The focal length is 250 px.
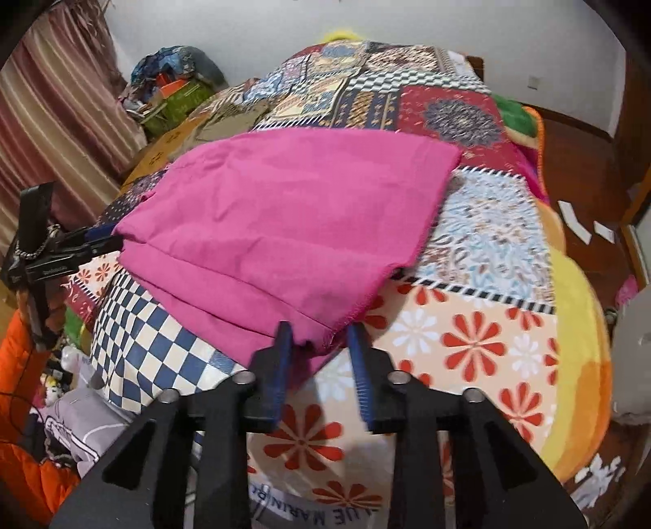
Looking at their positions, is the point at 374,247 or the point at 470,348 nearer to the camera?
the point at 470,348

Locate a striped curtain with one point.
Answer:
[49,102]

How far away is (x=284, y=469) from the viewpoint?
100 millimetres

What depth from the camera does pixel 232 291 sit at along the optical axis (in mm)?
139

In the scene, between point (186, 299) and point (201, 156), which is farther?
point (201, 156)

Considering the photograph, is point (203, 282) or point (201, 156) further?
point (201, 156)

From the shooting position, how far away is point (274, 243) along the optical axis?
0.150 m

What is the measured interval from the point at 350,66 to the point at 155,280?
677 millimetres

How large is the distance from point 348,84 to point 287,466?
0.484m

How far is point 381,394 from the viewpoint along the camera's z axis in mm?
71

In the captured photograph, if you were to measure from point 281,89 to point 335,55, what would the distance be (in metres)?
0.201

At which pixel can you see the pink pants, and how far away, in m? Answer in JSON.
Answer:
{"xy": [285, 212], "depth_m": 0.169}

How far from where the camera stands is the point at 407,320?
0.451 feet

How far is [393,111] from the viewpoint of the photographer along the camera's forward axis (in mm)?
286

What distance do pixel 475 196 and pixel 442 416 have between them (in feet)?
0.680

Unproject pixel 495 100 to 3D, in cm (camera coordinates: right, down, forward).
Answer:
(28.8, -27.6, 26.1)

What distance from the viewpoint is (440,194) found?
0.176 meters

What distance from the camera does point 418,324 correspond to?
135mm

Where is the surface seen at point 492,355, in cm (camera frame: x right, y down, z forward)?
(10.1, 5.0, 11.5)
